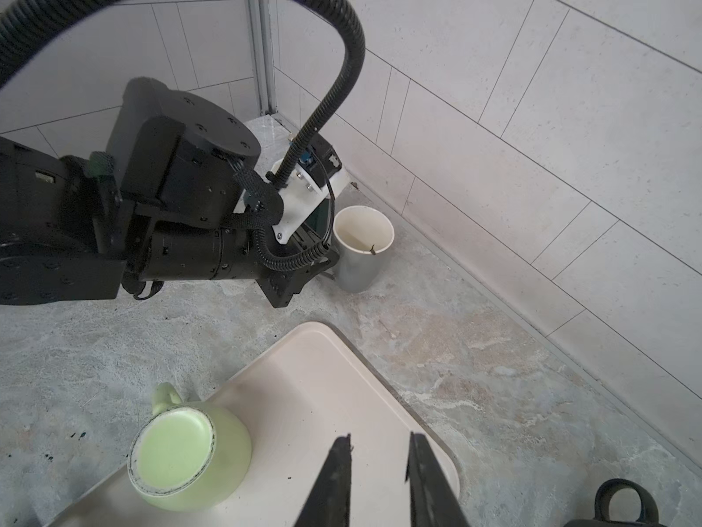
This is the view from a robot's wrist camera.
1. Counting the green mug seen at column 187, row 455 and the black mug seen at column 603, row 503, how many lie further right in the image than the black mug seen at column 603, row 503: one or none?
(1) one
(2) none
2
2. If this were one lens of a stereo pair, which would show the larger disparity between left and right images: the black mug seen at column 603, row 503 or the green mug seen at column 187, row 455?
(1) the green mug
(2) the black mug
1
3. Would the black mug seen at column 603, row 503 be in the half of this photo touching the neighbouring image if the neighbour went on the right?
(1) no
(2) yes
2
